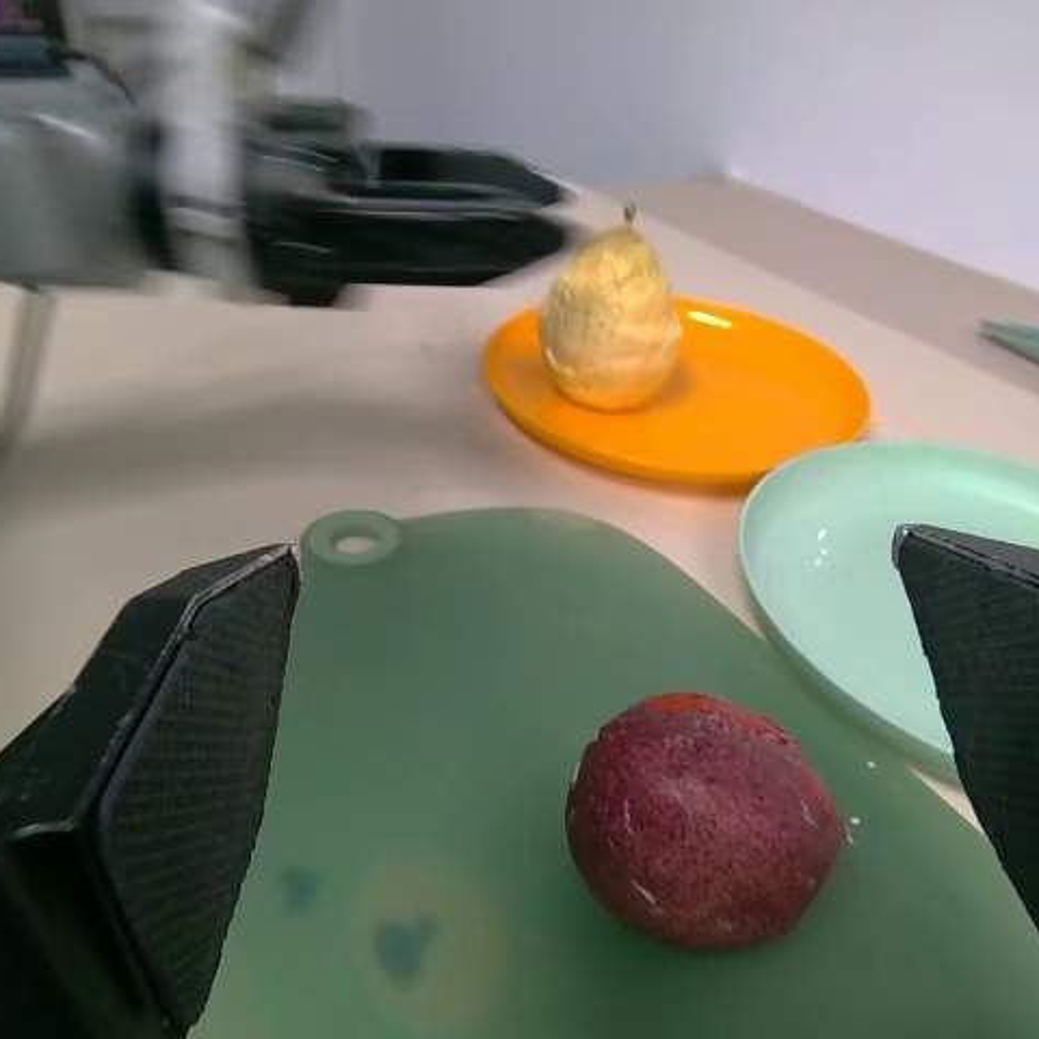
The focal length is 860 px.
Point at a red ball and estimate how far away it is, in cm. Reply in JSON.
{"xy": [704, 819], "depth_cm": 19.0}
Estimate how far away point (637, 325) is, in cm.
40.5
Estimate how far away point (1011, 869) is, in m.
0.078
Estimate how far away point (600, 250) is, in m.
0.402
